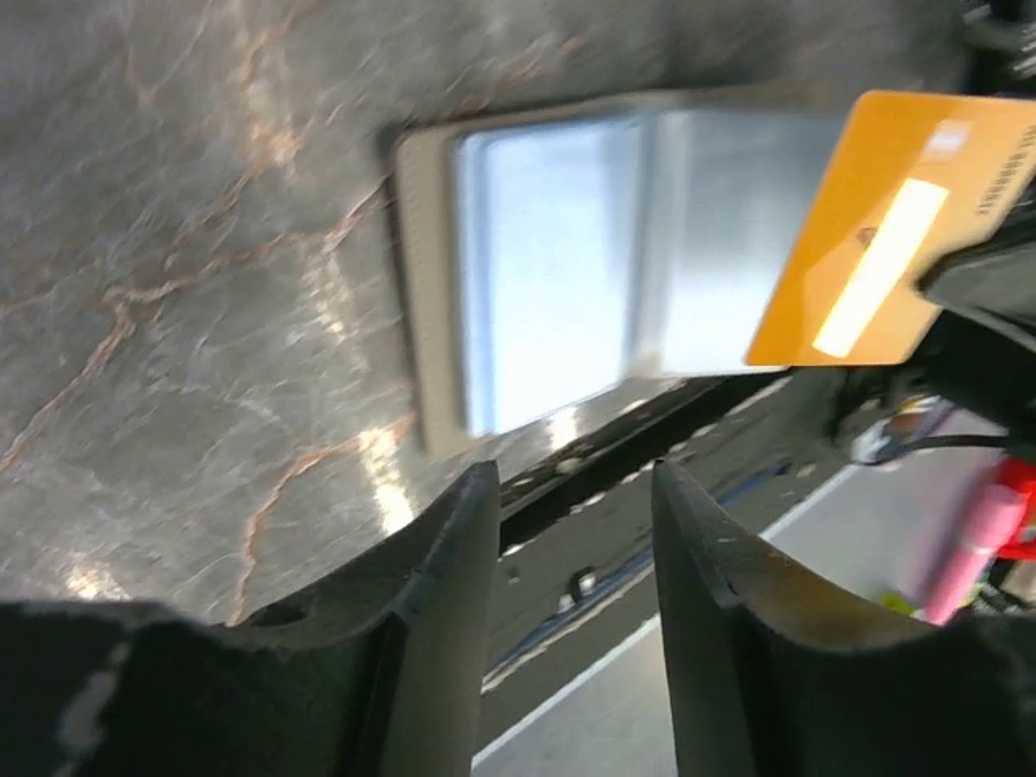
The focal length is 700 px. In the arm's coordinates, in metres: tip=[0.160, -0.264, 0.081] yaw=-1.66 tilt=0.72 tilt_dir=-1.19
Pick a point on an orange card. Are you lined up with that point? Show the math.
Orange card: pixel (899, 235)
Going straight down, the gripper lands at: (406, 336)
Gap right in the picture ~ 0.099 m
Gap up in the picture ~ 0.033 m
Picture right, in the arm's axes = (cos(yaw), sin(yaw)) = (cos(-1.66), sin(-1.66)) = (-0.089, -0.996)
Picture up, in the arm's axes = (-sin(yaw), cos(yaw)) = (0.996, -0.089)
Move = gap right * picture right + gap up * picture up = 0.099 * (-0.089, -0.996) + 0.033 * (0.996, -0.089) = (0.024, -0.102) m
New position = tip + move = (0.160, -0.264) + (0.024, -0.102) = (0.184, -0.366) m
Distance to move = sqrt(0.024**2 + (-0.102)**2) = 0.105 m
Lined up (within 0.02 m)? 0.105 >= 0.02, so no
